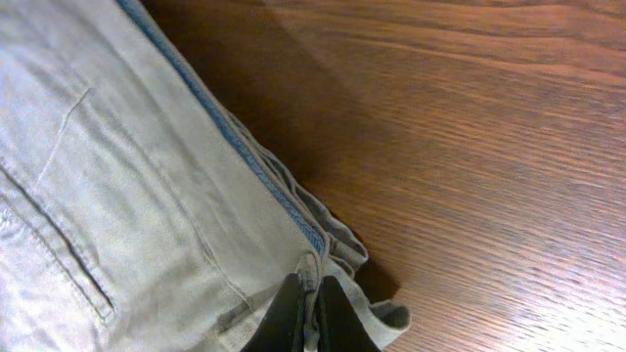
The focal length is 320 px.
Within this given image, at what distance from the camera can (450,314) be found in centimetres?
11.6

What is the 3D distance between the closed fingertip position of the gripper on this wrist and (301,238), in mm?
23

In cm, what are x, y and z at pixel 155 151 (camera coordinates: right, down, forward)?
(-6.1, -0.9, 12.5)

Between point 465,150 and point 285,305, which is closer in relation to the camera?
point 285,305

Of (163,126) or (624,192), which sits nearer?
(624,192)

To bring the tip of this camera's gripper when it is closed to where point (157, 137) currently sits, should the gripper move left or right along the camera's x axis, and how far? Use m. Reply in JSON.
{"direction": "left", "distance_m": 0.060}

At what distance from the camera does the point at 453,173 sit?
10.5 centimetres

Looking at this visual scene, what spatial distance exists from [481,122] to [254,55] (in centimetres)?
8.2

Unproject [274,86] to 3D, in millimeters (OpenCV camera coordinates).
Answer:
(-13, -33, 119)

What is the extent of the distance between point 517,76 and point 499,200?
0.039 m

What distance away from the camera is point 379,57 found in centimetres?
10.5

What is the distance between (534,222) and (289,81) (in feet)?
0.311

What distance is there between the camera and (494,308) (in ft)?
0.361

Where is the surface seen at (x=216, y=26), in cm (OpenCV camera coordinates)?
(-3.6, -5.7, 12.1)

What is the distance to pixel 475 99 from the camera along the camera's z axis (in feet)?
0.322

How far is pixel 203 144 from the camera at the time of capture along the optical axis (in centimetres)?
12.0

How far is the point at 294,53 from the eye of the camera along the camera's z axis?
11.3 centimetres

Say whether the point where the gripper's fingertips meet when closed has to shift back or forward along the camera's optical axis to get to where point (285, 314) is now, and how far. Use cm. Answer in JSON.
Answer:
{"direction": "back", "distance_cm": 2.7}

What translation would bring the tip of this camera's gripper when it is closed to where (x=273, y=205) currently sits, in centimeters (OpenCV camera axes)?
(-1.3, -2.4, 2.1)

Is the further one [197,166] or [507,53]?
[197,166]

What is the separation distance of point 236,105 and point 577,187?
118 millimetres

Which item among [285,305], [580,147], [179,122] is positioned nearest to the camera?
[285,305]

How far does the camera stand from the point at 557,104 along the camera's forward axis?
92mm

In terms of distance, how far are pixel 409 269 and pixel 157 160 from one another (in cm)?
10.5

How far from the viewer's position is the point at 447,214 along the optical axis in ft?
0.356

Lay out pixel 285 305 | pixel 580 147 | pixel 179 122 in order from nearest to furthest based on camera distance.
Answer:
1. pixel 285 305
2. pixel 580 147
3. pixel 179 122
